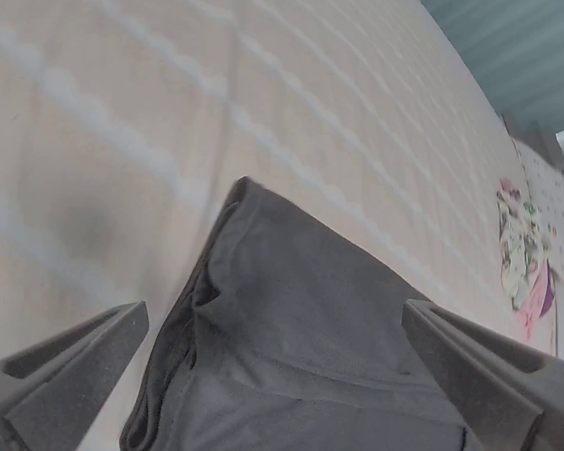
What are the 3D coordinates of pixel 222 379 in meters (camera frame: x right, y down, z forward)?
(-0.031, 0.086, 0.147)

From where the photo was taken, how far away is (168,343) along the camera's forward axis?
0.144m

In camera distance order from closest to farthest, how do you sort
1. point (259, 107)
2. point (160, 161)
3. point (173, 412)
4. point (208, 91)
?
point (173, 412)
point (160, 161)
point (208, 91)
point (259, 107)

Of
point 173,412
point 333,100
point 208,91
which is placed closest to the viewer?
point 173,412

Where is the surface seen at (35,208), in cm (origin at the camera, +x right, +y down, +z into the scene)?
(-12.7, -0.3, 11.6)

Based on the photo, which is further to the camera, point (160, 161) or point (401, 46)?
point (401, 46)

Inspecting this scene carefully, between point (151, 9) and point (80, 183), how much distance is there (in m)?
0.153

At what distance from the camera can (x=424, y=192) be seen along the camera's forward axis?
367mm

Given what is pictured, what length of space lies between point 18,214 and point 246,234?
0.419 feet

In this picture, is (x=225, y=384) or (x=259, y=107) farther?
(x=259, y=107)

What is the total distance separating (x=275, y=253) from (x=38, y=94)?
0.173 meters

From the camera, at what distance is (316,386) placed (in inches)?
7.46

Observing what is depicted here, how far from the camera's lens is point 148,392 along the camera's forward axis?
0.429 ft

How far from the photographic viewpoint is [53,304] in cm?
11.6

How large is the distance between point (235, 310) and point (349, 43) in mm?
374

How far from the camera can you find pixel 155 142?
16.1cm

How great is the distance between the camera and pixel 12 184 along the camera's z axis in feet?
0.357

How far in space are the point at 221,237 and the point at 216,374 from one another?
7.6cm

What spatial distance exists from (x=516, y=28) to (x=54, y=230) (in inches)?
75.29

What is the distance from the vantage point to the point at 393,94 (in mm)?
380

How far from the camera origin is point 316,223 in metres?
0.199

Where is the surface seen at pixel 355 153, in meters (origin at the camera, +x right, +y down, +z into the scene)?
(0.078, -0.074, 0.284)

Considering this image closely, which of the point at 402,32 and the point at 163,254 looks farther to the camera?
the point at 402,32
